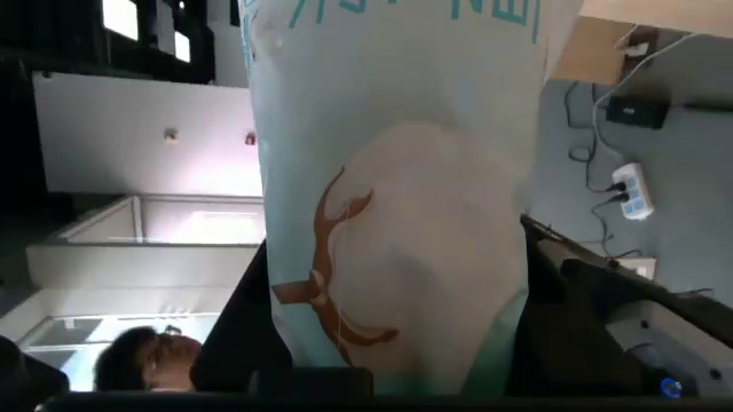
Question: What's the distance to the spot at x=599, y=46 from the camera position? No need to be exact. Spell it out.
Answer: One hundred thirty-four centimetres.

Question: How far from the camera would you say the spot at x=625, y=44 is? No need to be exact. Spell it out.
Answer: One hundred thirty-one centimetres.

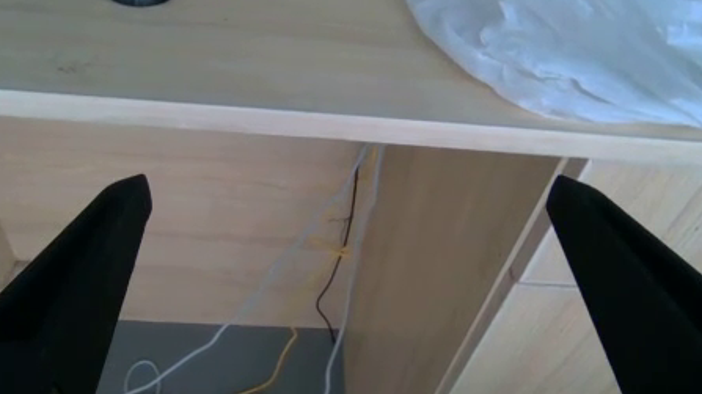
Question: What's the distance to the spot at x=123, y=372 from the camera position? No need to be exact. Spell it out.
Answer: One hundred nine centimetres.

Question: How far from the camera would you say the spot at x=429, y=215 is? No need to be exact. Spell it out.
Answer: Sixty-three centimetres.

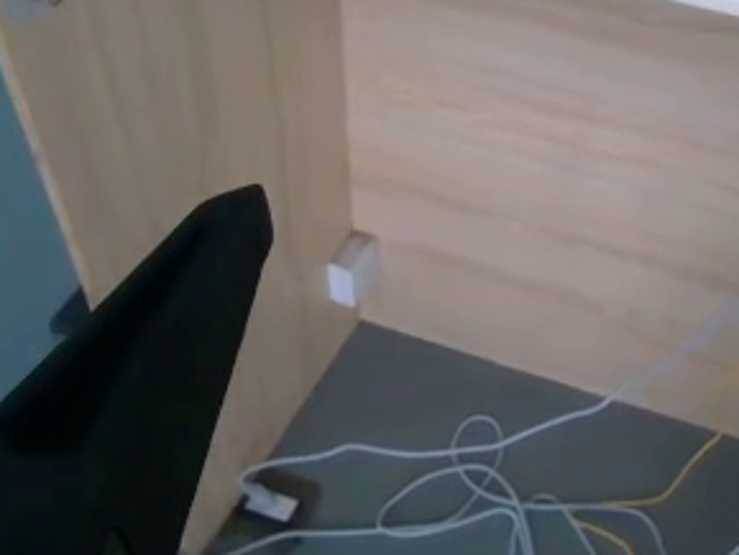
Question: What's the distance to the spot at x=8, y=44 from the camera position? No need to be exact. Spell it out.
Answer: Sixty-four centimetres.

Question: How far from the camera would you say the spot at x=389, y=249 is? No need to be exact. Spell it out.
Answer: One hundred twenty-four centimetres.

